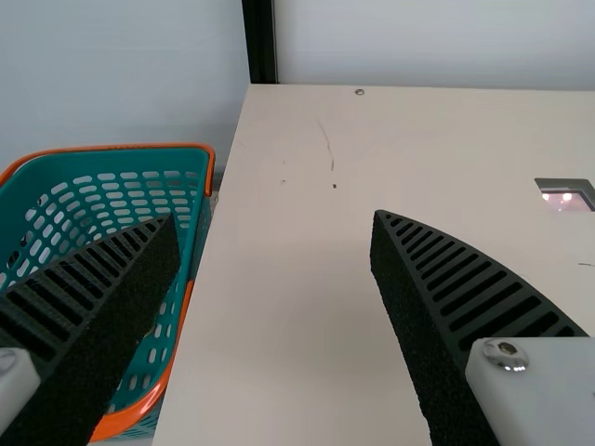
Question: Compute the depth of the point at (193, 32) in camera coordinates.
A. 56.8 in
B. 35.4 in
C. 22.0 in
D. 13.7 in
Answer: C. 22.0 in

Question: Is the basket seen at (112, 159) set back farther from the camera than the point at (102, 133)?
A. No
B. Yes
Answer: A. No

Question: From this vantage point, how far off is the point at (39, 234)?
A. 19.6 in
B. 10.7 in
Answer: A. 19.6 in

